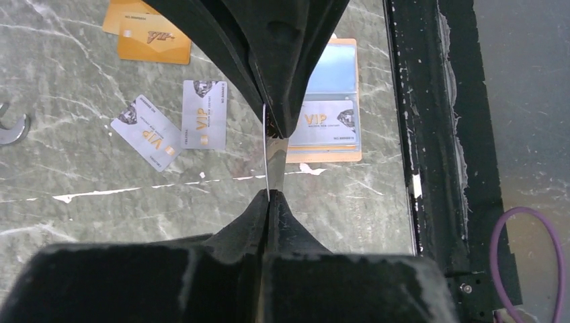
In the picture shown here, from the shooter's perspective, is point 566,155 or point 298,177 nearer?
point 298,177

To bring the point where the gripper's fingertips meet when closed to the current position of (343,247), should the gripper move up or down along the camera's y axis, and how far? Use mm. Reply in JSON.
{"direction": "down", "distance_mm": 88}

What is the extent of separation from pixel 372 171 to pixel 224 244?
32.0 cm

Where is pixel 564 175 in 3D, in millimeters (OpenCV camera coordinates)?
(379, 17, 388)

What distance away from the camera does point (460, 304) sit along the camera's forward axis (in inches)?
14.27

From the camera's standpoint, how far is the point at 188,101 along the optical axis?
0.359 meters

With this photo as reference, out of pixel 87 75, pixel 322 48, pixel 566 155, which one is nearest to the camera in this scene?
pixel 322 48

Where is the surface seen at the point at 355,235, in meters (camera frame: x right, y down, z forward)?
(0.090, 0.092, 0.366)

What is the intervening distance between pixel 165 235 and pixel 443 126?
37.9cm

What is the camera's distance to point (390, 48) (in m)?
0.385

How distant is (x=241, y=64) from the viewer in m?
0.092

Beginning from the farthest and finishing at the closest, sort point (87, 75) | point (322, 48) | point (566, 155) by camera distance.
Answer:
point (566, 155) → point (87, 75) → point (322, 48)

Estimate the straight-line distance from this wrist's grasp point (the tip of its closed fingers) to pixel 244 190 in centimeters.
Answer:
21.5

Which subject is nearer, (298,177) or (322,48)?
(322,48)

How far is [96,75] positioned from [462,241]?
50.8 cm

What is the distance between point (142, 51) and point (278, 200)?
32.7 cm

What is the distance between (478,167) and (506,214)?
0.229ft

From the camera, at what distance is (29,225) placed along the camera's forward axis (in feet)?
1.107

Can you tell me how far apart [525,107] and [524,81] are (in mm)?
36

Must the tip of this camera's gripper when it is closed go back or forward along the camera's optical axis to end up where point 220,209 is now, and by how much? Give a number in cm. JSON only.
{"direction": "forward", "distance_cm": 20.6}

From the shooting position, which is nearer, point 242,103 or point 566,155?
point 242,103

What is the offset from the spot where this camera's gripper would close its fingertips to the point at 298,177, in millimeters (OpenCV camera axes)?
(24, 0, 216)

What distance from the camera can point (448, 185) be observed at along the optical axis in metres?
0.377

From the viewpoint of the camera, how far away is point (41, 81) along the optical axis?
0.348 m

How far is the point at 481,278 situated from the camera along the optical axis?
36.8cm

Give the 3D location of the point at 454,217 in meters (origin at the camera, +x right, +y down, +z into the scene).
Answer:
(0.221, 0.070, 0.375)

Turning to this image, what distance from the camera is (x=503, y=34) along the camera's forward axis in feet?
1.289
